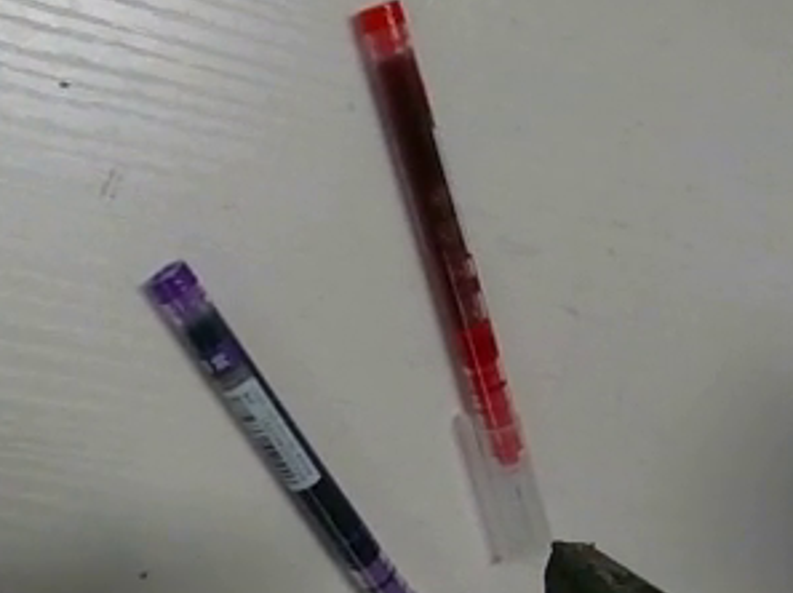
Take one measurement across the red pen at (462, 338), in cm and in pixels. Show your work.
Physical size ~ 14.2 cm
Opposite edges: (370, 9), (524, 556)
Size in pixels = sqrt((524 - 370)**2 + (556 - 9)**2) = 568 px
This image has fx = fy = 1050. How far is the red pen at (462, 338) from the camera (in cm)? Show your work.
Distance = focal length * physical size / size in pixels = 1050 * 14.2 / 568 = 26.2 cm
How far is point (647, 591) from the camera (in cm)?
12.0
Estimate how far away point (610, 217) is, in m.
0.269
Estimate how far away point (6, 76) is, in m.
0.201
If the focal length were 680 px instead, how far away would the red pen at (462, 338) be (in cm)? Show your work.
Distance = focal length * physical size / size in pixels = 680 * 14.2 / 568 = 17.0 cm
